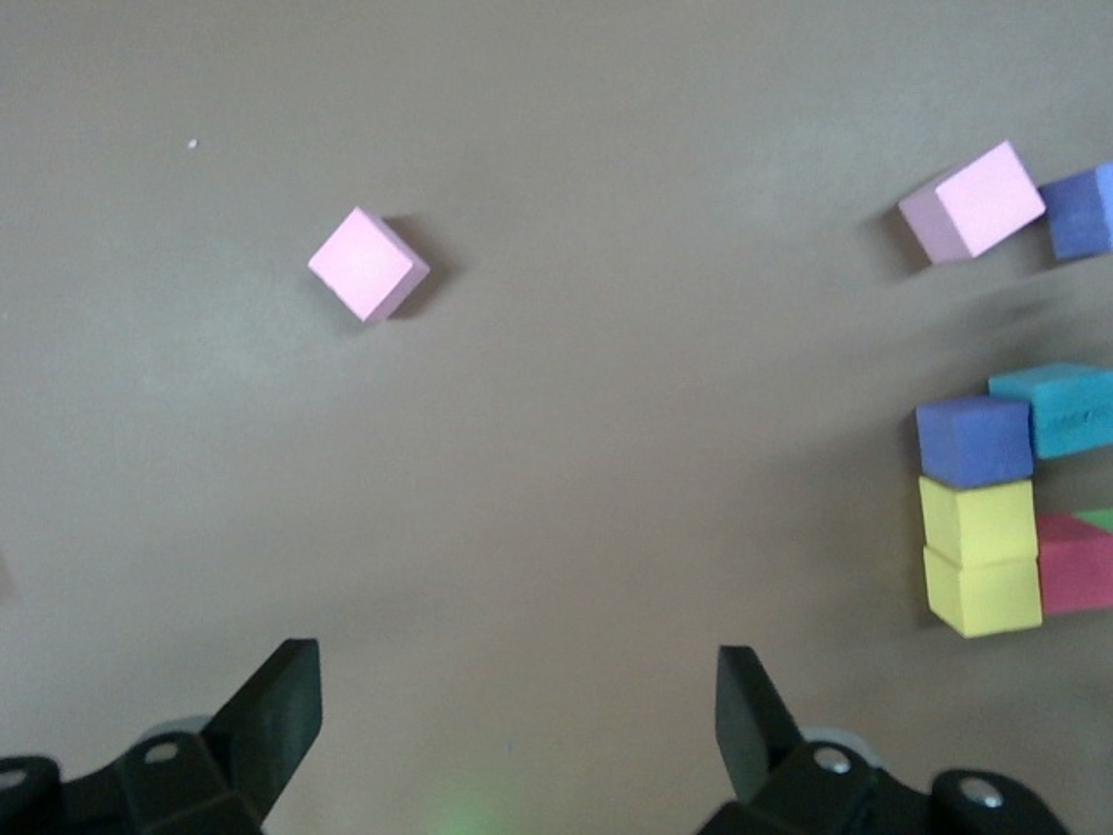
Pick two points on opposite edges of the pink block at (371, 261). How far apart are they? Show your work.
Real size ≈ 6.3 cm
Edge pixels: (339, 294), (396, 237)
Apparent size = sqrt((396 - 339)^2 + (294 - 237)^2) = 81 px
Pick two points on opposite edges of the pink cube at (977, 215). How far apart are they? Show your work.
Real size ≈ 6.0 cm
Edge pixels: (953, 173), (994, 244)
Apparent size = sqrt((994 - 953)^2 + (244 - 173)^2) = 82 px
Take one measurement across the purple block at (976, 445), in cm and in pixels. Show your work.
Real size ≈ 7.3 cm
Edge pixels: (970, 396), (981, 486)
Apparent size = sqrt((981 - 970)^2 + (486 - 396)^2) = 91 px
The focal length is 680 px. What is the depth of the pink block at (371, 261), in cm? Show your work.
Distance from the camera = focal length * real size / apparent size = 680 * 6.3 / 81 = 52.9 cm
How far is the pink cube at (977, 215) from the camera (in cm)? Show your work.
Distance from the camera = focal length * real size / apparent size = 680 * 6.0 / 82 = 49.8 cm
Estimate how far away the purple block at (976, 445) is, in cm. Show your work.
Distance from the camera = focal length * real size / apparent size = 680 * 7.3 / 91 = 54.5 cm
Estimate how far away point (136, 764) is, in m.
0.105
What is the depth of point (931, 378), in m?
0.571
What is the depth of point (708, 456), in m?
0.591
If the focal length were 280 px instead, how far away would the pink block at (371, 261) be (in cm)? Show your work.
Distance from the camera = focal length * real size / apparent size = 280 * 6.3 / 81 = 21.8 cm
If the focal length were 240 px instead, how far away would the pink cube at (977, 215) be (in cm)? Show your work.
Distance from the camera = focal length * real size / apparent size = 240 * 6.0 / 82 = 17.6 cm
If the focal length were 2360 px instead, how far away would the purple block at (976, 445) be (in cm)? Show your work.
Distance from the camera = focal length * real size / apparent size = 2360 * 7.3 / 91 = 189.3 cm
